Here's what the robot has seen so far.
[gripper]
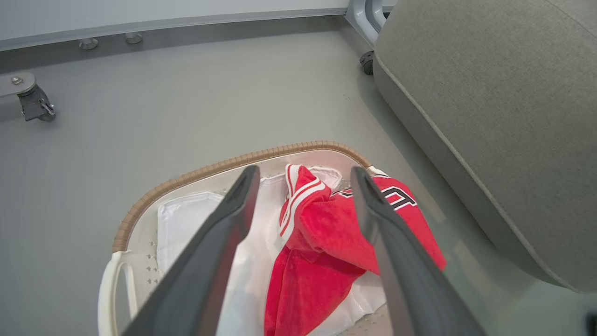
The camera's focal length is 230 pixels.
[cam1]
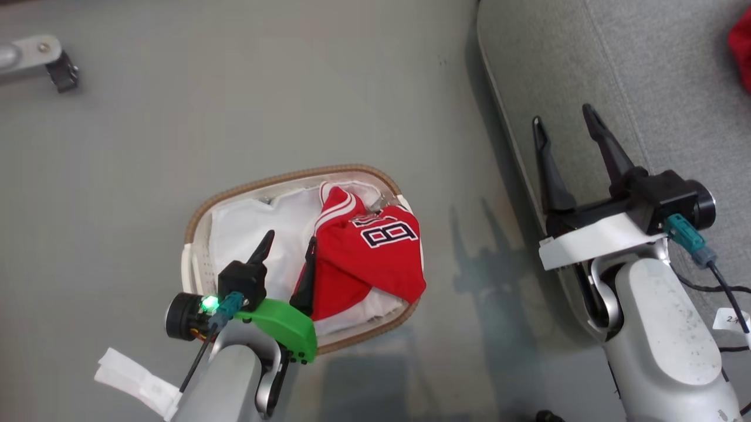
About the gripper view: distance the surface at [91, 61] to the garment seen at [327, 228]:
61.6 centimeters
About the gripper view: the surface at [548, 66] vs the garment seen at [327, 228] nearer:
The garment seen at [327, 228]
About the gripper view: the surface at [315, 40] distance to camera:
65.6 centimeters
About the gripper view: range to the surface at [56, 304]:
28.0 centimeters
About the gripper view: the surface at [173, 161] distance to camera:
40.6 centimeters
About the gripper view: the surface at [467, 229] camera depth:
45.2 centimeters
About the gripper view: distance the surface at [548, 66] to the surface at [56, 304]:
69.7 centimeters
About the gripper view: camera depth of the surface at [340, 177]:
33.0 centimeters
